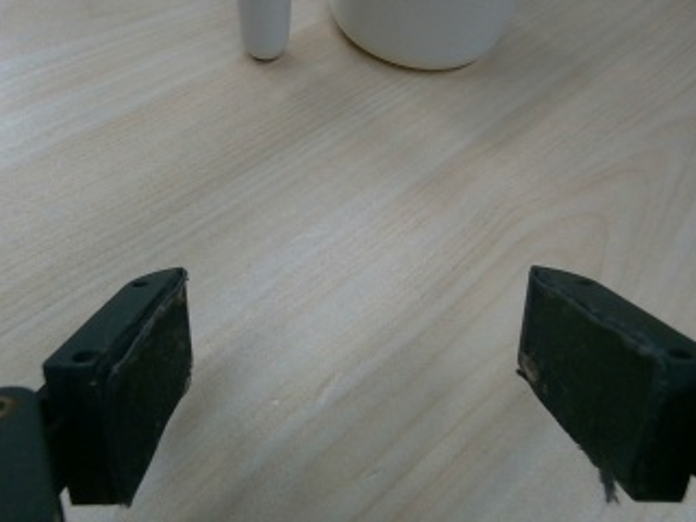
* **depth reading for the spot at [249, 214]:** 137 mm
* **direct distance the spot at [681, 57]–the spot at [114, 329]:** 253 mm
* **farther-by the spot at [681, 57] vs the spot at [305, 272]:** 85 mm
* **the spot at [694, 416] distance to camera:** 64 mm
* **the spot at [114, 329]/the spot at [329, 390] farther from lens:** the spot at [329, 390]
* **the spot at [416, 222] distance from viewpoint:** 145 mm
